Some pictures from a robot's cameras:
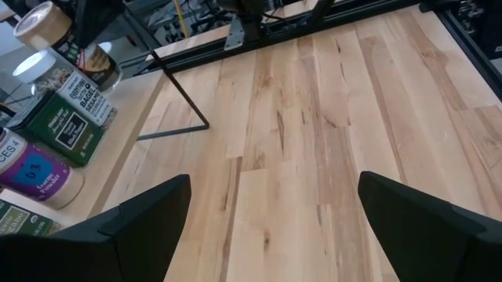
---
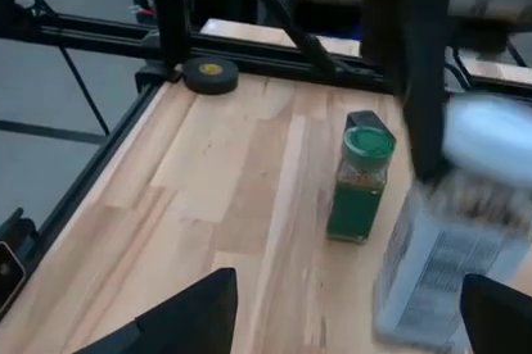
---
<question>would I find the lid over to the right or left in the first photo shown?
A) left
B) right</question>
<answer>A</answer>
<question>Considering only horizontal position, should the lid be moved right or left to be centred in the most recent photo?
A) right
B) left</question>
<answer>B</answer>
